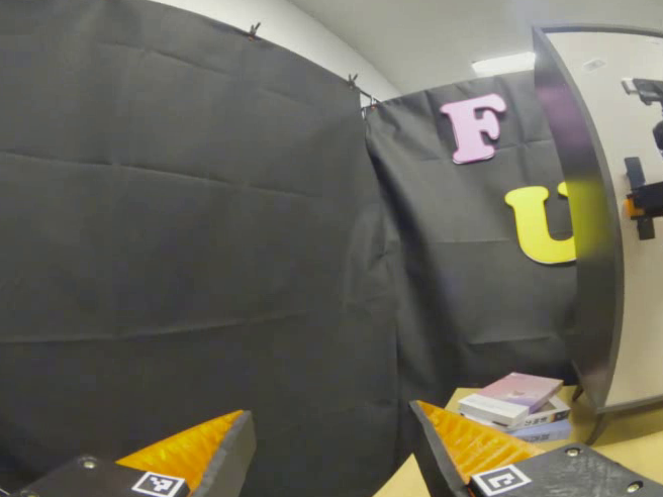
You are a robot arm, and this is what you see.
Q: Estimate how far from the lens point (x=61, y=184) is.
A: 47 centimeters
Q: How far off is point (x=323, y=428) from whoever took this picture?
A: 88 centimeters
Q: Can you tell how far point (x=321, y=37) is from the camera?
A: 205 centimeters
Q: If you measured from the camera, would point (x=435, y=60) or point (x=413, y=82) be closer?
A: Point (x=435, y=60)
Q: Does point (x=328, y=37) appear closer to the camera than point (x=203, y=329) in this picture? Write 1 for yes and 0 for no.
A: 0
